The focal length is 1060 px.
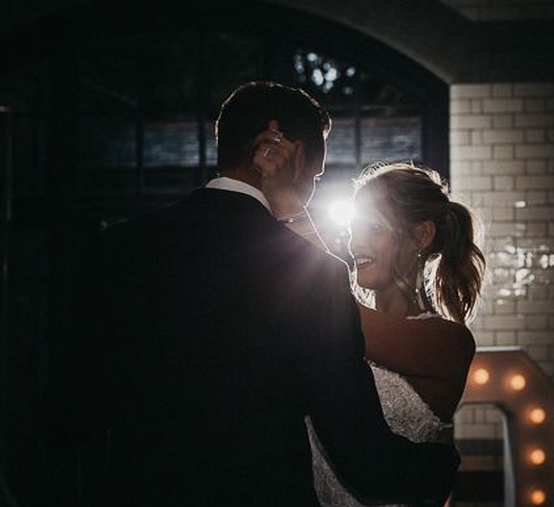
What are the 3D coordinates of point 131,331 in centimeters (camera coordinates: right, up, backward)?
(-24, -13, -179)

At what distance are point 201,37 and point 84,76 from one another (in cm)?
86

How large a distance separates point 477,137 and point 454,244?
4.09 m

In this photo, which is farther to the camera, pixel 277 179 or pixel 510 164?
pixel 510 164

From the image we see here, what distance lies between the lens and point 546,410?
18.1 ft

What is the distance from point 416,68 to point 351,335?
5.56 metres

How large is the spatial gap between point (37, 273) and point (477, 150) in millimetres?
3140

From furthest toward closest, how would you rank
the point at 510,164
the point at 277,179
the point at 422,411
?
the point at 510,164
the point at 422,411
the point at 277,179

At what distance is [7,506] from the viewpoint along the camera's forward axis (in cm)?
642

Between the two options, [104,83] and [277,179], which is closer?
[277,179]

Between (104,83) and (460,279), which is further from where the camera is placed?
(104,83)

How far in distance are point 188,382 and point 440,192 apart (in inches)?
49.9

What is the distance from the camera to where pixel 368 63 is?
7.16 m

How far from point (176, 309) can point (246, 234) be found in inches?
6.7

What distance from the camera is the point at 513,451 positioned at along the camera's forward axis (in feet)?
18.2

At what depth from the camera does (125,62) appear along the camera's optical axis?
292 inches

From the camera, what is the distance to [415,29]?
6891 millimetres

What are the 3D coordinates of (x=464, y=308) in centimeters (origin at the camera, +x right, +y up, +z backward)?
(50, -15, -282)

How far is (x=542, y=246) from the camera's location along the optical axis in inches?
263

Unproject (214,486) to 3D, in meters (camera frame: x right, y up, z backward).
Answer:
(-0.10, -0.37, -1.71)

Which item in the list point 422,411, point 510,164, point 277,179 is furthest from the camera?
point 510,164

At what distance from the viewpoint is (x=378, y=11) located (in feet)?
22.7

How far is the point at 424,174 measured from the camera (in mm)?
2803
